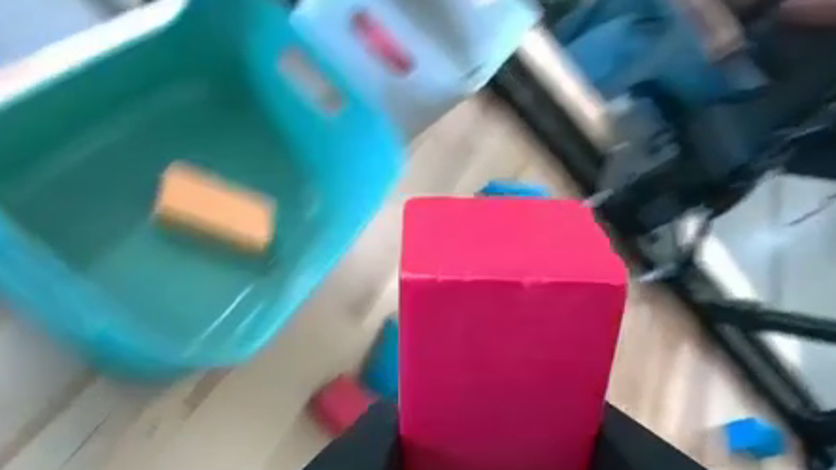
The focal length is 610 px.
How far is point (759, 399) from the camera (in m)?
0.71
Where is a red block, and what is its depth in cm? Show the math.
Location: (510, 270)
Edge pixels: (401, 389), (604, 389)
Apparent size = 604 − 401 = 203 px
Actual size ≈ 2.8 cm
Distance from the camera = focal length × actual size / apparent size = 610 × 2.8 / 203 = 8.4 cm
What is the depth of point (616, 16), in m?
1.75
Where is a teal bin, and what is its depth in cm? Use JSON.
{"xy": [216, 95], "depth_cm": 36.8}
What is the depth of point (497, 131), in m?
0.58
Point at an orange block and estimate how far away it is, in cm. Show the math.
Location: (204, 206)
Edge pixels: (160, 188), (272, 227)
Apparent size = √((272 − 160)² + (227 − 188)²) = 119 px
Actual size ≈ 6.1 cm
Distance from the camera = focal length × actual size / apparent size = 610 × 6.1 / 119 = 31.3 cm
